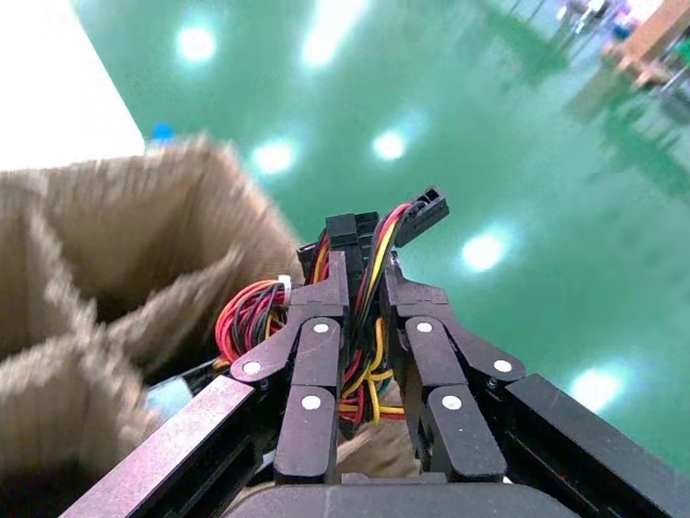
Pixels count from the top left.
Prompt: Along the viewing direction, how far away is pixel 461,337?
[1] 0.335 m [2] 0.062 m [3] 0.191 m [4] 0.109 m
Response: 4

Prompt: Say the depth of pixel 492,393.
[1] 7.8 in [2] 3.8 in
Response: 2

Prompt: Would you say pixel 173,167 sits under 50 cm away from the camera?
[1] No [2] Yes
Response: 2

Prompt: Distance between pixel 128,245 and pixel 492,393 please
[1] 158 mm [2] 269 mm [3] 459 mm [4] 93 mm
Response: 2

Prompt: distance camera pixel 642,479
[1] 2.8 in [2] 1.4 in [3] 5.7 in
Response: 1

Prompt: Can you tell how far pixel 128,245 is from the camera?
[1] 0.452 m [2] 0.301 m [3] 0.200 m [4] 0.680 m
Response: 2

